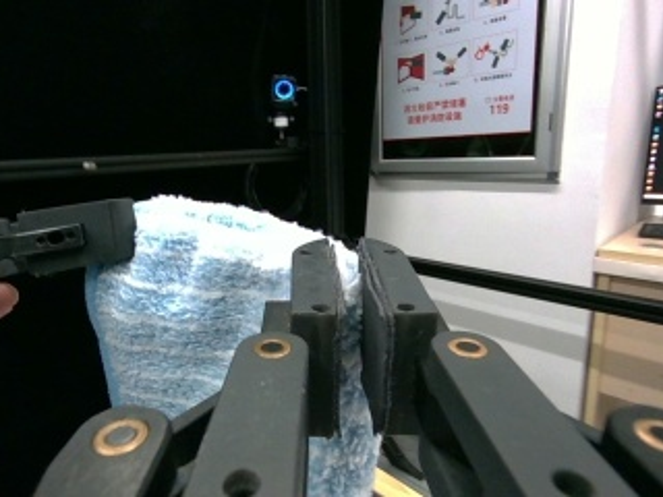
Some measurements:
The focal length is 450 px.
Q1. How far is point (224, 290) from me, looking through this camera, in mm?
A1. about 140mm

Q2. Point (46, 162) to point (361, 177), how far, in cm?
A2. about 87.6cm

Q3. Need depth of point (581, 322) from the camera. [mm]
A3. about 1279mm

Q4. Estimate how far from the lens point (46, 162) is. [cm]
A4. about 92.0cm

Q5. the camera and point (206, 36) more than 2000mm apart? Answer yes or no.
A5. no

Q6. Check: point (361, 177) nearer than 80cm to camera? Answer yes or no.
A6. no

